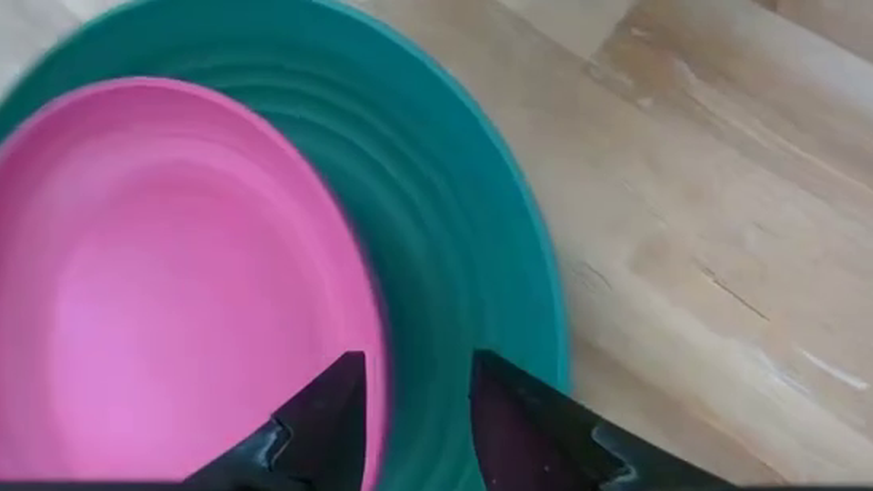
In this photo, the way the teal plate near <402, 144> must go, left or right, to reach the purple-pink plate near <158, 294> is left.
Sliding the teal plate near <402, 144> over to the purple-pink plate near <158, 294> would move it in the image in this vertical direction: down.
